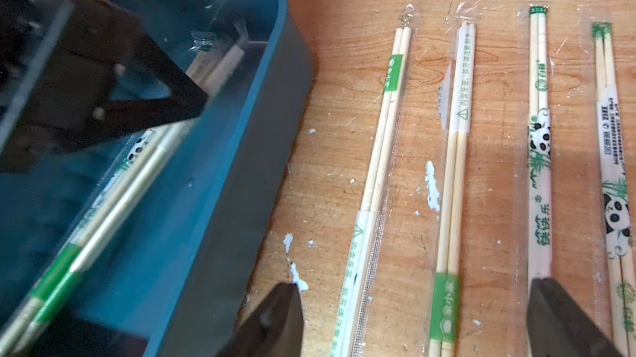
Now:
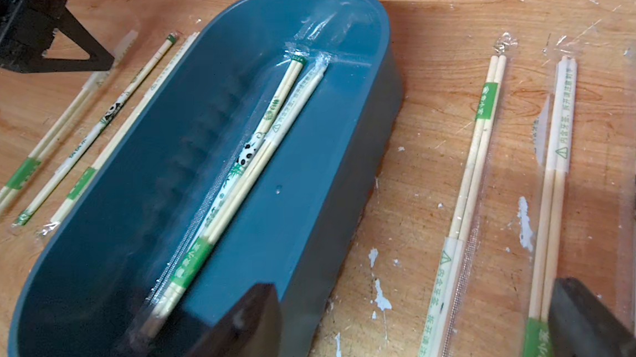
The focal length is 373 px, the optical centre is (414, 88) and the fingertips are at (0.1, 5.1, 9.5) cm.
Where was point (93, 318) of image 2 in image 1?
out of view
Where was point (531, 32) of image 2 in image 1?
[434, 2]
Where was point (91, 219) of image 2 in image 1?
out of view
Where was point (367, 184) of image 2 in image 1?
[278, 170]
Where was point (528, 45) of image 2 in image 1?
[431, 14]
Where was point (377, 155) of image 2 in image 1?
[287, 139]
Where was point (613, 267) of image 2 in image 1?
[509, 213]
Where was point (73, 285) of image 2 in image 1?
out of view
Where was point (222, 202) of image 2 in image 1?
[102, 200]
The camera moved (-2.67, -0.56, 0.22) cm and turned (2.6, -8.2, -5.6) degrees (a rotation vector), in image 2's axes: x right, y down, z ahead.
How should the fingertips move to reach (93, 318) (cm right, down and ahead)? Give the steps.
Match in image 1: out of view, so can't triangulate
Estimated depth ≈ 22.9 cm
Right of the camera ≈ -19.8 cm
Down from the camera ≈ 13.3 cm
From the fingertips = (right, down, depth) − fingertips = (-19.8, 13.3, 22.9) − (0.1, 5.1, 9.5) = (-19.9, 8.2, 13.4) cm
Is that point where the fingertips would close? no
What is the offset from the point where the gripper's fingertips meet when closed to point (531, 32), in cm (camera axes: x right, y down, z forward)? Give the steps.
Match in image 1: (434, 2)
Lens distortion: small
With the camera's turn undone = (434, 2) rotated by (-2.6, 8.2, 5.6) degrees = (495, 23)
Shift in x = 495 − 531 = -36 px
Pixels from centre = 495 − 414 = 81 px
Depth = (focal length × move right − pixels from centre × move ahead) ÷ shift = (373 × (-2.67) − 81 × 0.22) ÷ (-36) = (-995.91 − 17.82) ÷ (-36) = -1013.73 ÷ (-36) = 28.2 cm
Right of the camera ≈ 8.8 cm
Down from the camera ≈ -3.9 cm
From the fingertips = (right, down, depth) − fingertips = (8.8, -3.9, 28.2) − (0.1, 5.1, 9.5) = (8.7, -9.0, 18.7) cm
Is that point where the fingertips would close? no
